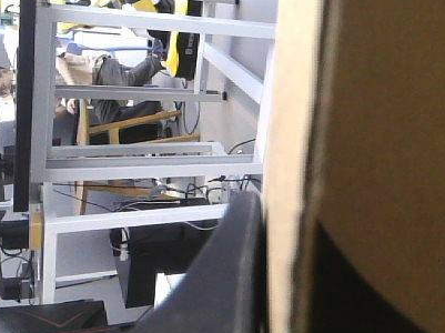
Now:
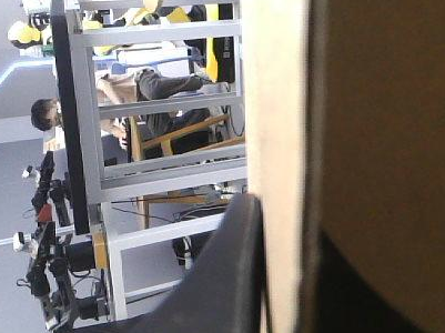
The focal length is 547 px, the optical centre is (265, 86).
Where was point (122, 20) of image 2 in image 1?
[87, 0]
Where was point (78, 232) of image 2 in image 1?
[15, 209]
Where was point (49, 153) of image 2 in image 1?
out of view
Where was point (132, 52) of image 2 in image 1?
[91, 34]
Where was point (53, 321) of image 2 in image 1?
out of view
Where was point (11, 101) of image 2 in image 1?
out of view
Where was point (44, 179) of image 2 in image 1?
out of view
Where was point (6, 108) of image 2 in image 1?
out of view
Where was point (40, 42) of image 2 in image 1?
out of view
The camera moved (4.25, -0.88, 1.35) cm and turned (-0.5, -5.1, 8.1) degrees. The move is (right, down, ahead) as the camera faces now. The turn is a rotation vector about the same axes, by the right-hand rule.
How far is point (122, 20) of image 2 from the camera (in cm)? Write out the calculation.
In image 1: (87, 0)
Lens distortion: small
Corrected for the turn = (87, 0) rotated by (0.5, 5.1, -8.1) degrees = (129, 19)
Disparity in x = 129 - 122 = 7 px, too small to triangulate
Depth by eye: about 356.2 cm
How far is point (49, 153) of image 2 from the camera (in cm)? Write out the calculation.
In image 1: out of view, so can't triangulate
Depth by eye: about 253.0 cm
